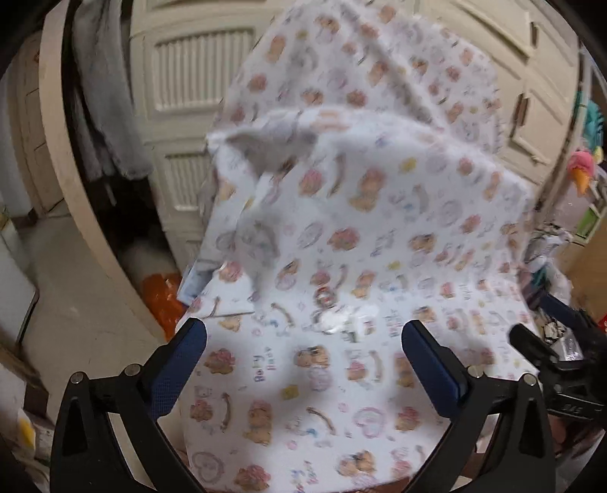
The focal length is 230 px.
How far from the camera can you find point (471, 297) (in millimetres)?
311

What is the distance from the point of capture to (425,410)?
0.620ft

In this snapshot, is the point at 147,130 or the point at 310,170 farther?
the point at 147,130

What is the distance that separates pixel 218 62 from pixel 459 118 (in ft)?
1.448

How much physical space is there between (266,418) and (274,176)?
0.237m

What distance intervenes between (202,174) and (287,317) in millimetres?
363

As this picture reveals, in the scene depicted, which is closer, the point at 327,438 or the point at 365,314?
the point at 327,438

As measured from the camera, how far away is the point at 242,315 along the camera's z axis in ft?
0.855

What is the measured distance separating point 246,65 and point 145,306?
519mm

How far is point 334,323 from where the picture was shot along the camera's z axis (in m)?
0.256

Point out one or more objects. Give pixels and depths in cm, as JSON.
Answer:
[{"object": "small crumpled white wrapper", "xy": [343, 321], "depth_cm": 25.6}, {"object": "bear-printed white cloth", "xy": [379, 235], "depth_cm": 24.4}]

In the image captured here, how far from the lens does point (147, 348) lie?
58.0 cm

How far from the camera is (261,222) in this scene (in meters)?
0.207

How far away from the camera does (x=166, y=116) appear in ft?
1.106

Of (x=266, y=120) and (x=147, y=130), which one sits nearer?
(x=266, y=120)

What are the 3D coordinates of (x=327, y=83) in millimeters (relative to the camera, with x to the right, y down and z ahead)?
(36, -244, 271)

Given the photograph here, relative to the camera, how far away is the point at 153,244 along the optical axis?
0.894 metres

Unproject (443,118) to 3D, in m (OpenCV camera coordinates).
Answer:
(0.253, -0.241, 0.309)
